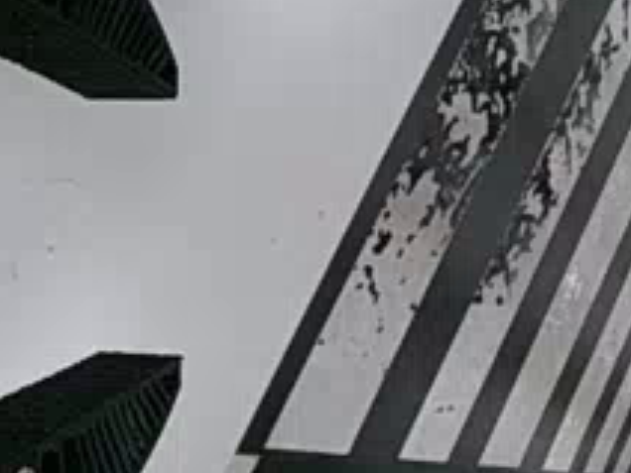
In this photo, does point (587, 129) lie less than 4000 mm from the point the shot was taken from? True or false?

True.

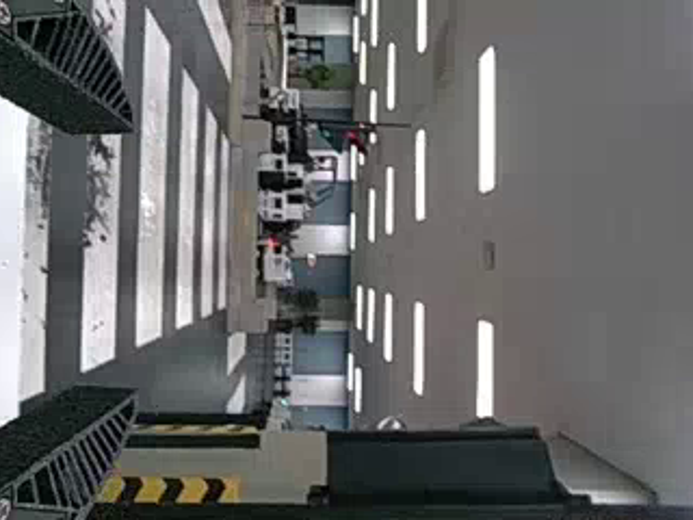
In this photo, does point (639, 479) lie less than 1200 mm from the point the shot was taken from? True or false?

False.

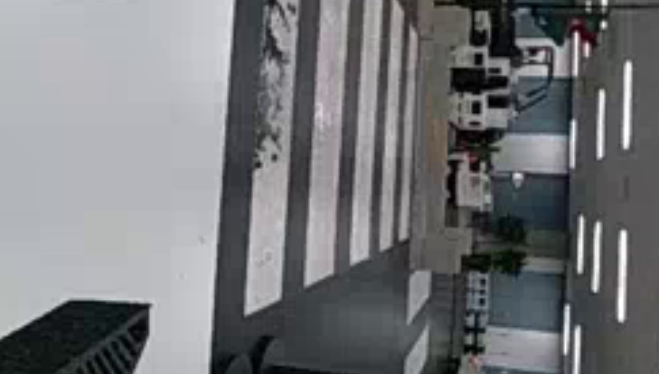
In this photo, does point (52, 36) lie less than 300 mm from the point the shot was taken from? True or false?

False.

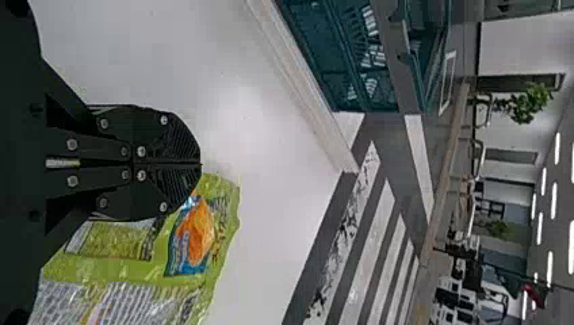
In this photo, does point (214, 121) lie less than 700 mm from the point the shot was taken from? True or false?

True.

